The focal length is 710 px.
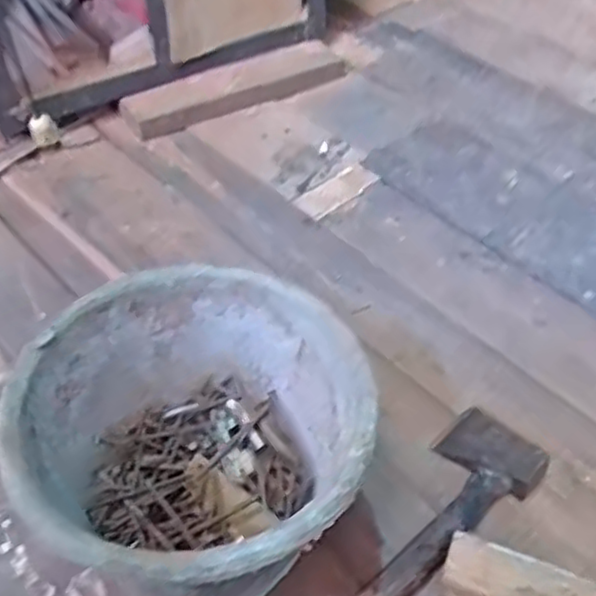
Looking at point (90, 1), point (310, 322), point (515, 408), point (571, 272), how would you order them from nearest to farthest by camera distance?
point (310, 322)
point (515, 408)
point (571, 272)
point (90, 1)

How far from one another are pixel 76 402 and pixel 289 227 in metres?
0.442

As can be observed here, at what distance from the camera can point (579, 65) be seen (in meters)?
1.277

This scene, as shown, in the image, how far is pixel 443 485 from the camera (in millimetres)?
723

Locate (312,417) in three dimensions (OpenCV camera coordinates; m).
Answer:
(0.014, 0.111, 0.666)

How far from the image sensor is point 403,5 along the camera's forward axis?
4.824 feet

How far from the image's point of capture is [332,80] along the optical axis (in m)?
1.240

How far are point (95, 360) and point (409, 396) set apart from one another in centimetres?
34.0

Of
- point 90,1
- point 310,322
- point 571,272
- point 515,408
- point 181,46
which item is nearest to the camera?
point 310,322

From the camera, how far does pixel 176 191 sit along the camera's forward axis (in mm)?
1040

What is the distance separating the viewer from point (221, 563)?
18.15 inches

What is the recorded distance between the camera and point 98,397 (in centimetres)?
67.0

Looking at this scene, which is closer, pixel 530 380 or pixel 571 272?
pixel 530 380

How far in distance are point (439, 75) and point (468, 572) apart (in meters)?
0.908

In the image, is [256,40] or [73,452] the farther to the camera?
[256,40]

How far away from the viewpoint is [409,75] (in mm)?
1251

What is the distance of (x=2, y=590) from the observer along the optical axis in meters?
0.658

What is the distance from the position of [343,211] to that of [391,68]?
0.394 metres

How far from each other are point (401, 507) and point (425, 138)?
2.109ft

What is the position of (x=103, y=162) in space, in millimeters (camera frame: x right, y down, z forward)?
(-284, -198, 1048)

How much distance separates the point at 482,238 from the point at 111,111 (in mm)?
603

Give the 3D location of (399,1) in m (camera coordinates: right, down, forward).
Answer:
(0.214, -0.624, 1.489)

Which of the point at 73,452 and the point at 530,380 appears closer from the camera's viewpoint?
the point at 73,452
